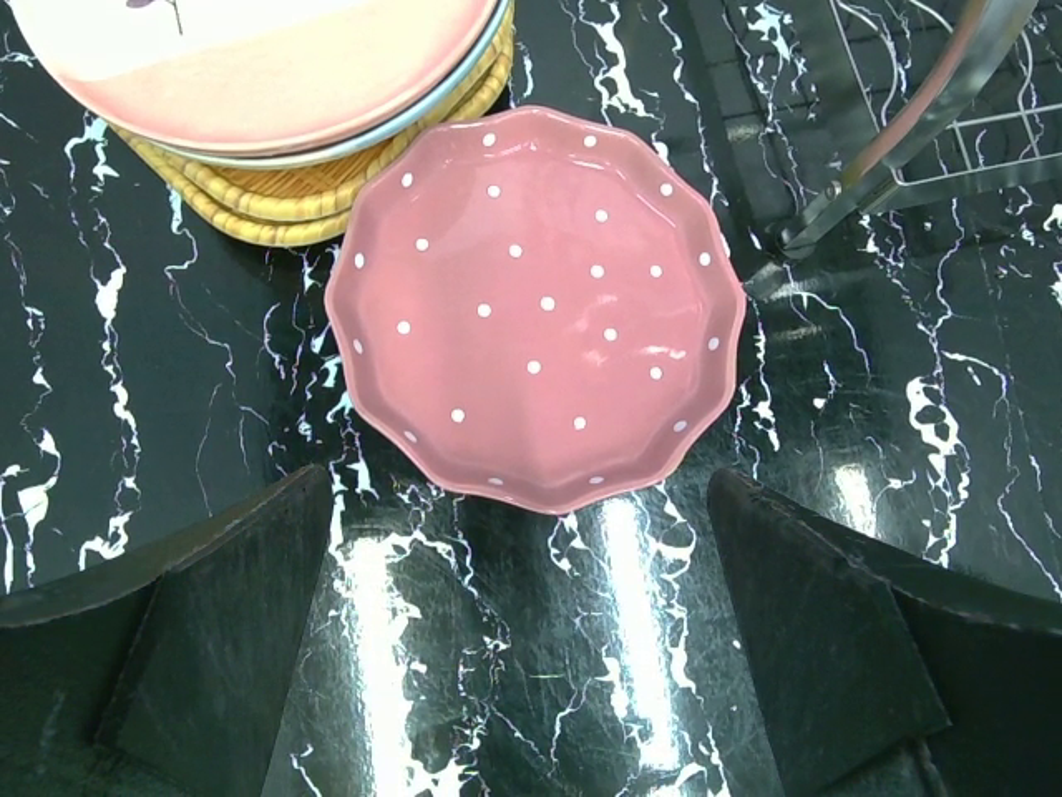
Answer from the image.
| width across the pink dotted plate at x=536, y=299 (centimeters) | 19 |
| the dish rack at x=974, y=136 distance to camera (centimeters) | 38 |
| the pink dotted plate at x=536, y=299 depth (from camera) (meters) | 0.32 |
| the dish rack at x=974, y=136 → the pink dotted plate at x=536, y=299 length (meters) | 0.29 |
